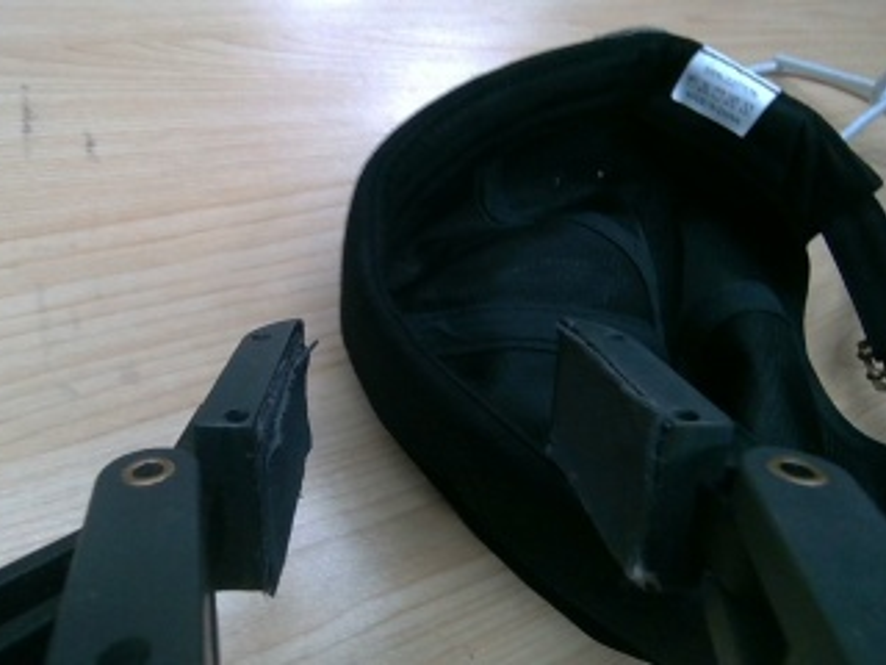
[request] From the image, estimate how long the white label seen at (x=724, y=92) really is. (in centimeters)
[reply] 2.9
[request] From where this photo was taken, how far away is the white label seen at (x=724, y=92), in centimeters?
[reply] 20.4
